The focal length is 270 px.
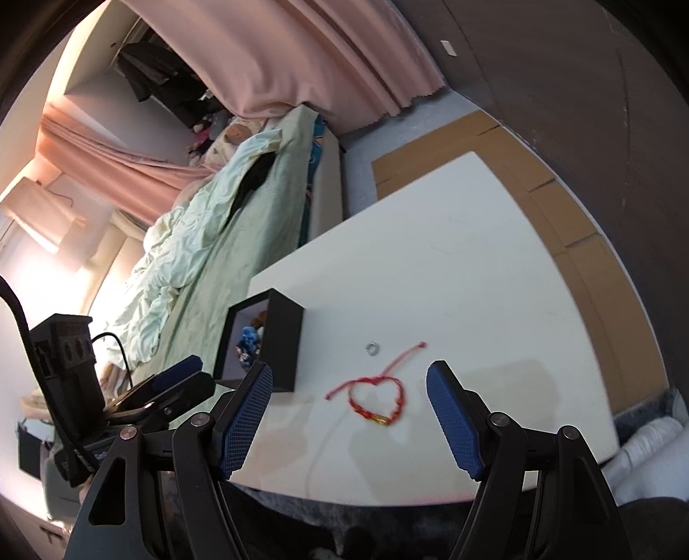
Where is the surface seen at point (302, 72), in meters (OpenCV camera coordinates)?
(-0.246, -1.216, 1.213)

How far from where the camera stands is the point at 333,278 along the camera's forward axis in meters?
0.356

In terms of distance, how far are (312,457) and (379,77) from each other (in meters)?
1.745

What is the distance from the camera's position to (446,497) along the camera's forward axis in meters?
0.139

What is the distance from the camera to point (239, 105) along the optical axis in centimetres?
128.2

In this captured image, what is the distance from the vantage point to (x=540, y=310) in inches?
6.74

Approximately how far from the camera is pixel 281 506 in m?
0.644

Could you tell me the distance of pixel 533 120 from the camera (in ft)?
1.991

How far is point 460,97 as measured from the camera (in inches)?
48.17

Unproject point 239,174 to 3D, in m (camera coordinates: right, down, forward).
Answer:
(-0.361, -0.368, 0.832)

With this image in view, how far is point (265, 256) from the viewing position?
58.8 cm

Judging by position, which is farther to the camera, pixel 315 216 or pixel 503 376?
pixel 315 216

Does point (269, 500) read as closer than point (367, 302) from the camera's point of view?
No

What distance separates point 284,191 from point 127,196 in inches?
81.99

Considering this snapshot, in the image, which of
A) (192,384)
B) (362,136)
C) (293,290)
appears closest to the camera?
(192,384)

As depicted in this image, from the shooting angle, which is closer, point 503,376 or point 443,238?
point 503,376

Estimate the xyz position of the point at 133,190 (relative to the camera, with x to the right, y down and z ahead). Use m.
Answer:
(-1.858, -0.825, 1.731)

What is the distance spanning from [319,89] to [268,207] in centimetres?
111.0

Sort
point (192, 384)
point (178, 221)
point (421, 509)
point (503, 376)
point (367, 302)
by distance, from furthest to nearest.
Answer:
point (178, 221)
point (421, 509)
point (367, 302)
point (503, 376)
point (192, 384)

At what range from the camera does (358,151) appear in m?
1.559

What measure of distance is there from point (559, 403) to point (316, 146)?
4.267 feet

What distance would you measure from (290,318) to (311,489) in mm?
207

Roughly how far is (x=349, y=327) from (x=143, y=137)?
2.569 meters
